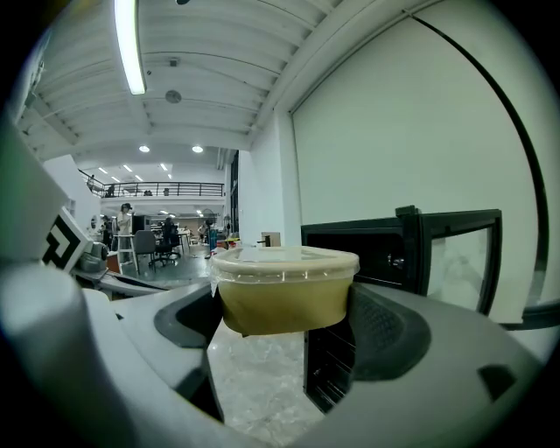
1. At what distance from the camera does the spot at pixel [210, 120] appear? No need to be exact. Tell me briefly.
About 1.7 metres from the camera.
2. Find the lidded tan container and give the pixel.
[283, 290]
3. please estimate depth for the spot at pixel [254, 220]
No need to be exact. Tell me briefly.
The depth is 2.1 metres.
